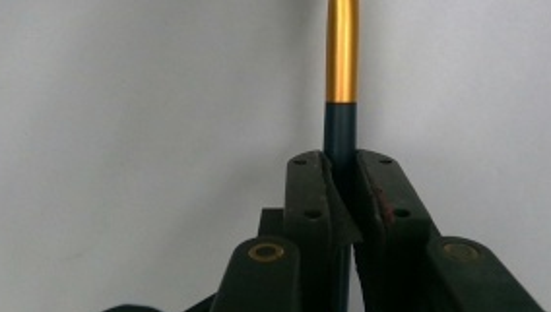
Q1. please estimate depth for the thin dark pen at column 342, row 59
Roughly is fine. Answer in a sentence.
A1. Along the camera's viewing axis, the thin dark pen at column 342, row 59 is 9 centimetres out.

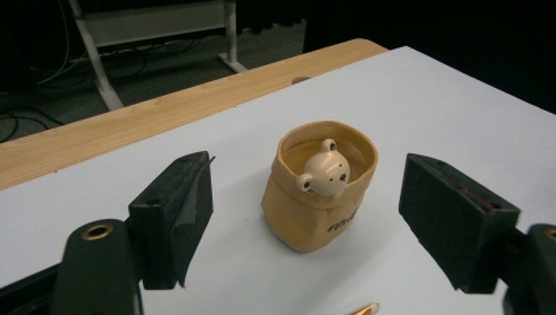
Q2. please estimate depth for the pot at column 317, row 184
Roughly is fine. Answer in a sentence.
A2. Along the camera's viewing axis, the pot at column 317, row 184 is 17 centimetres out.

